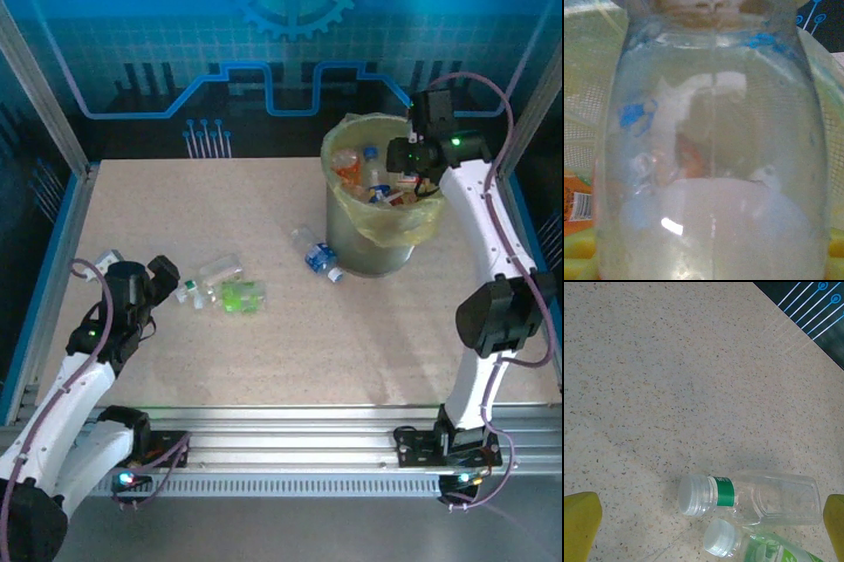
Up or down from the gripper's aim in the wrist cam: how far to the green-labelled bottle at pixel (772, 551)?
Down 14.2 cm.

In the approach direction, what's the distance between the fingertips and the green-labelled bottle at pixel (772, 551)?
About 7.3 cm.

How much do the fingers need to go left or right to get in line with the green-labelled bottle at pixel (772, 551)?
Right 6.1 cm.

